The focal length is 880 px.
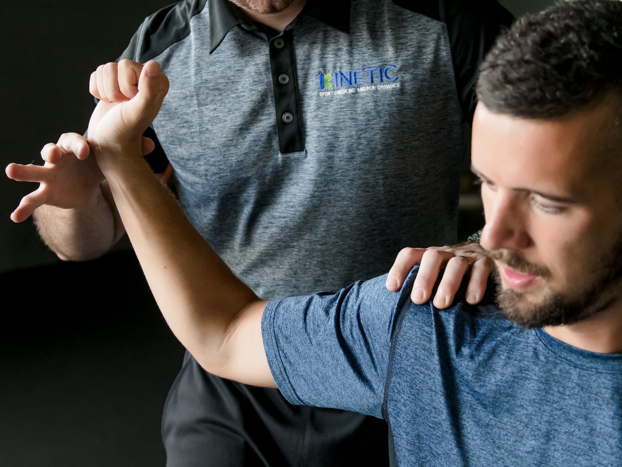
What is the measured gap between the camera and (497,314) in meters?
1.08

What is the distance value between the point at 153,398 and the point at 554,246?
249cm

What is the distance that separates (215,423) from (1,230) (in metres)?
3.38

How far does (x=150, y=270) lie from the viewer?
117cm

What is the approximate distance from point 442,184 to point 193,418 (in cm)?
54

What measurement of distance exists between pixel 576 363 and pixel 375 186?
0.48 m

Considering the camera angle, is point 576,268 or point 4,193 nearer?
point 576,268

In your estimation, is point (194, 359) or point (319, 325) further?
point (194, 359)

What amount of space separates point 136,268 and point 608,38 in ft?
13.6

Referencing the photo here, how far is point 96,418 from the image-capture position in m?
3.02

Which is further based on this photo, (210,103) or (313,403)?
(210,103)

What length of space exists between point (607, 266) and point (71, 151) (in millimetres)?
693

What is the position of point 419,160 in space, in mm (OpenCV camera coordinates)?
(170, -115, 1381)

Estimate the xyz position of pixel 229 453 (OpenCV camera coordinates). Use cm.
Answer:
(-12, 33, 135)

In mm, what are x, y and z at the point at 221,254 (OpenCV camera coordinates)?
(-149, 35, 1480)

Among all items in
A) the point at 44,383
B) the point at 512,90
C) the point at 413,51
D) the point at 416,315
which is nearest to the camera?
the point at 512,90

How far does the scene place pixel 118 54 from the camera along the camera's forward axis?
15.9 feet

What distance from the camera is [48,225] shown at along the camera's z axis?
139 centimetres

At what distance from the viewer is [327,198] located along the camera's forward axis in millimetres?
1366

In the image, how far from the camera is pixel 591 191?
891 millimetres

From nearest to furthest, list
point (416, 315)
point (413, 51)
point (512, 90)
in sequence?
point (512, 90) → point (416, 315) → point (413, 51)

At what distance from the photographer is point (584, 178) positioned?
0.88 m

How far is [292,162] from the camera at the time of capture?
138 cm
